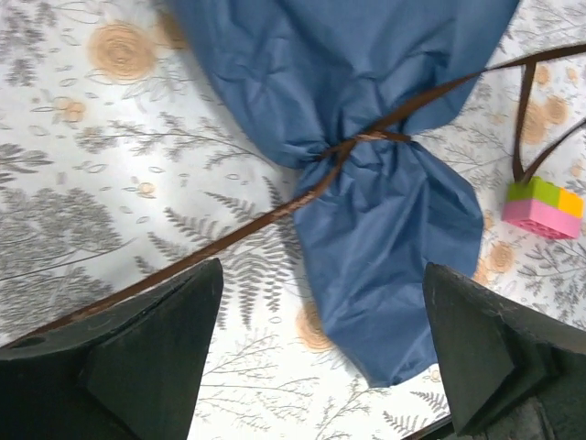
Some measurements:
1. How far apart are the blue paper at <311, 63> and the brown ribbon at <376, 133> in real space, point to point?
2.3 inches
2. From the image, estimate how long the block at <530, 214> really is.
2.9 inches
3. Ranking the blue paper and the block at <530, 214> by distance from the camera, which comes out farther?
the block
